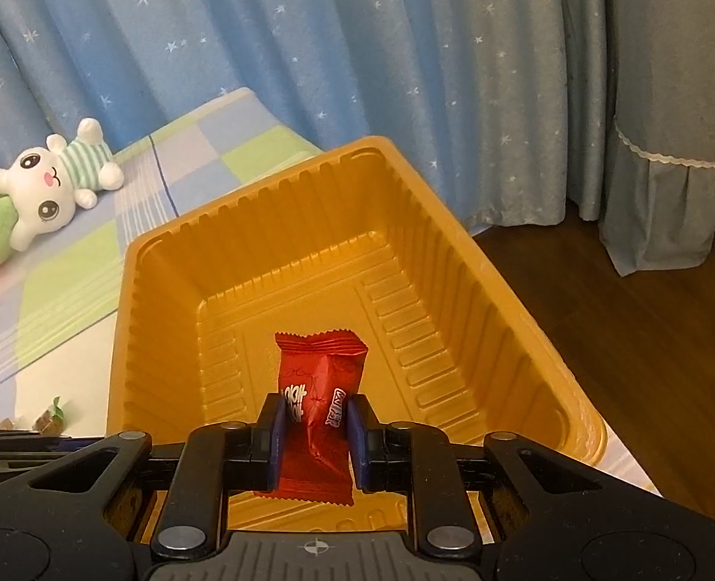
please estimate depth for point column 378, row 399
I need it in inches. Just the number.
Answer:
10.2
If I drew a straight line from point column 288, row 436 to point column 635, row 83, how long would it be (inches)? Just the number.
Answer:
44.4
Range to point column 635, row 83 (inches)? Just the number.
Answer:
33.8
